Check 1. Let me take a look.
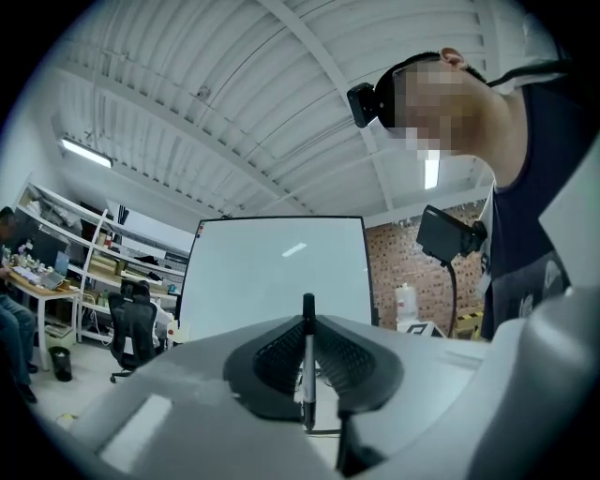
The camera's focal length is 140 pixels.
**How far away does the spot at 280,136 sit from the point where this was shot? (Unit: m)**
1.39 m

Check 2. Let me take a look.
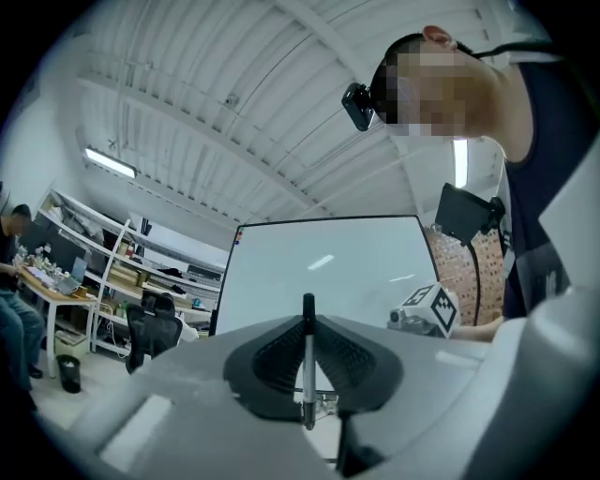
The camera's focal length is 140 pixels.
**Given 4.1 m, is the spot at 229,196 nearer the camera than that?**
Yes

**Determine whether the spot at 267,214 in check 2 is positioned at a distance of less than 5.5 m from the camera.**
Yes

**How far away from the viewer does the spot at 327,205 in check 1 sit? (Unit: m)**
2.60 m

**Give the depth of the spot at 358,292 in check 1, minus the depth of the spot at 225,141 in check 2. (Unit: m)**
-0.60 m

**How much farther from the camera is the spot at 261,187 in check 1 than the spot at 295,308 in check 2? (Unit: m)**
1.31 m

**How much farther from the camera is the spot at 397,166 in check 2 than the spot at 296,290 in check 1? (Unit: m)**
0.82 m

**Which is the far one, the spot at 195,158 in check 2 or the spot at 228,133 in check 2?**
The spot at 195,158 in check 2

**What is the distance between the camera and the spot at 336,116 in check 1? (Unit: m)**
1.16 m

